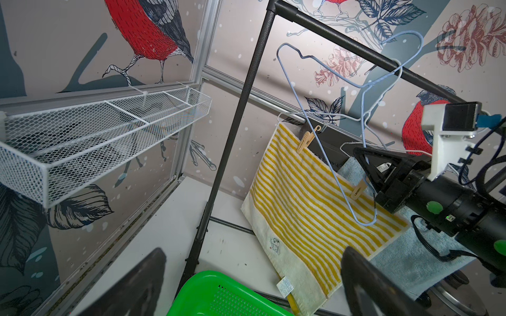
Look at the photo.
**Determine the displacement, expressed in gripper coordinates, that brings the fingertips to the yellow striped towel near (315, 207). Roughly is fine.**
Go 15cm right, 21cm down and 26cm forward.

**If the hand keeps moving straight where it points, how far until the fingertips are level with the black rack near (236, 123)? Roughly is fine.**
30cm in the pointing direction.

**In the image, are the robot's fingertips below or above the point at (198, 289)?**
The robot's fingertips appear above the point at (198, 289) in the image.

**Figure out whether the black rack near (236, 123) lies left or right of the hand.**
Hmm, left.

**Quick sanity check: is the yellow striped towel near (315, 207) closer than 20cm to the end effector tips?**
nope

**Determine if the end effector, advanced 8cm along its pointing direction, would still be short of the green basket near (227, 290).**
yep

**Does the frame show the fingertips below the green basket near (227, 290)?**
Nope.

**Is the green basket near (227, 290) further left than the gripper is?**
yep

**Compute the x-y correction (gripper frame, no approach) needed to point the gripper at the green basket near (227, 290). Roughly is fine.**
Shift 5cm left and 34cm down.

